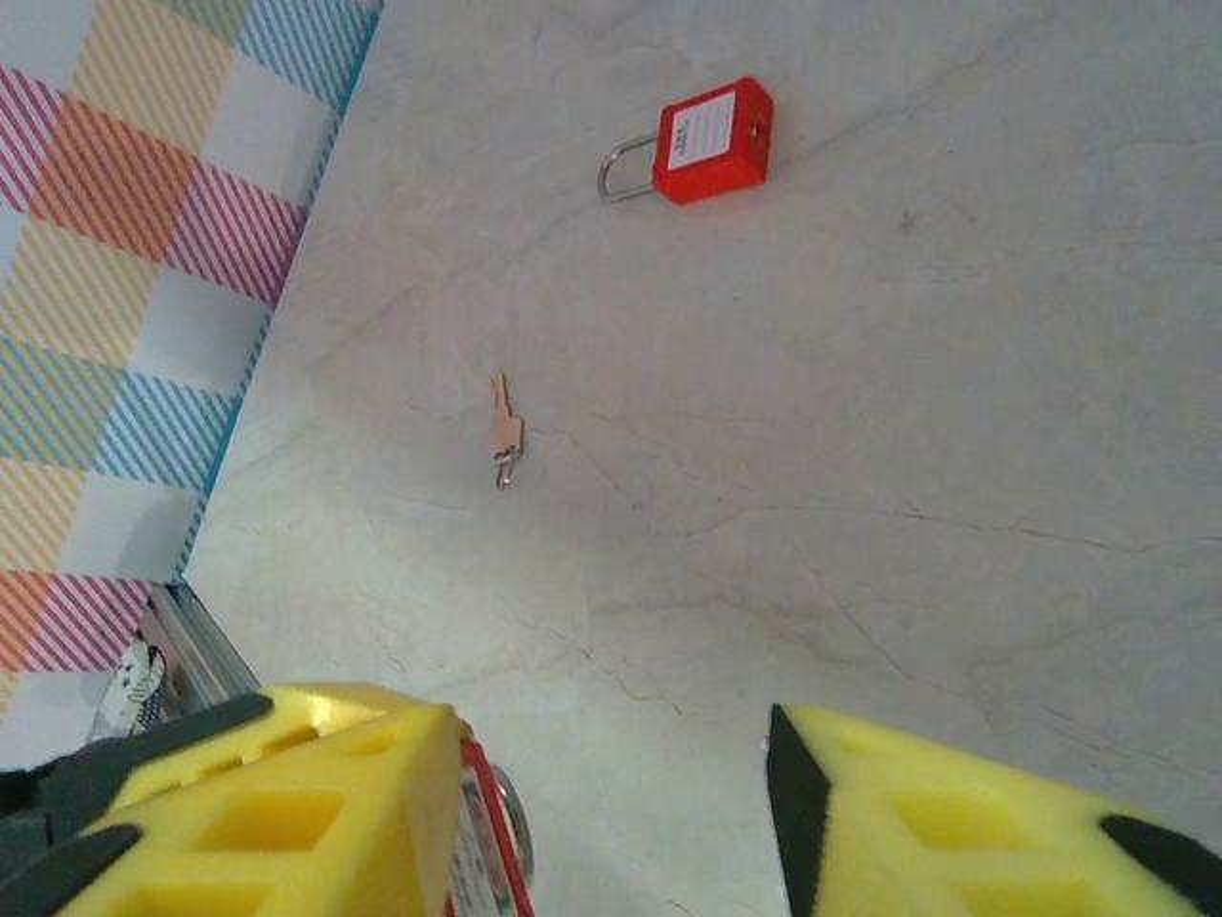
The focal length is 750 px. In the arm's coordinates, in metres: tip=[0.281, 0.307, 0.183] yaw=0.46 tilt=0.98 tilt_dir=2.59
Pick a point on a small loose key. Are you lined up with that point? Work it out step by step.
Small loose key: pixel (503, 430)
Spot straight below the gripper: (978, 721)
Offset right in the image ≈ -0.202 m
Offset up in the image ≈ 0.141 m
Image right, in the arm's axes = (cos(yaw), sin(yaw)) = (cos(0.46), sin(0.46)) = (0.896, 0.444)
Image up, in the arm's axes = (-sin(yaw), cos(yaw)) = (-0.444, 0.896)
Move = offset right · image right + offset up · image up = -0.202 · (0.896, 0.444) + 0.141 · (-0.444, 0.896) = (-0.244, 0.037) m
Goal = tip + move = (0.281, 0.307) + (-0.244, 0.037) = (0.037, 0.344) m
Length of the move = √((-0.244)² + 0.037²) = 0.247 m
Lined up (within 0.02 m)? 0.247 ≥ 0.02, so no
